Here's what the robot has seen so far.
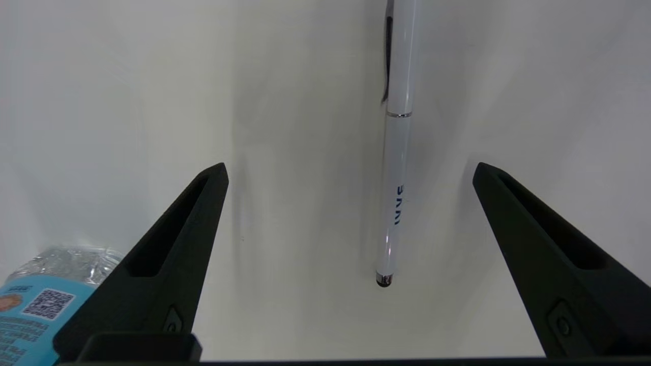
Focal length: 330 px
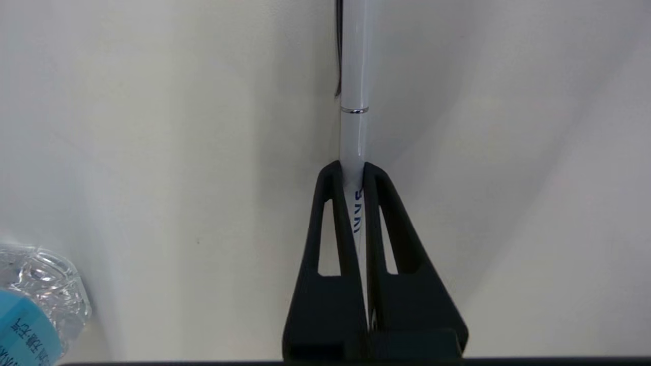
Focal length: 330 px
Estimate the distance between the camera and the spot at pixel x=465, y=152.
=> Approx. 12.3 centimeters
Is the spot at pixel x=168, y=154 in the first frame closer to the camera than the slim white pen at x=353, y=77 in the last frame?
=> No
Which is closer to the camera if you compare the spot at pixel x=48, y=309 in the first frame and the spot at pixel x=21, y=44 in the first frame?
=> The spot at pixel x=21, y=44 in the first frame
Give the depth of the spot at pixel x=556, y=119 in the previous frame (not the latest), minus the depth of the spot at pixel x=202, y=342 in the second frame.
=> -5.9 centimeters
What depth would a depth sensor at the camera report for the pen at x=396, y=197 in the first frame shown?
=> Approx. 14.3 centimeters
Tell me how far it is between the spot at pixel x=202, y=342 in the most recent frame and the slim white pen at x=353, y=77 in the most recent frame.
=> Approx. 16.7 centimeters
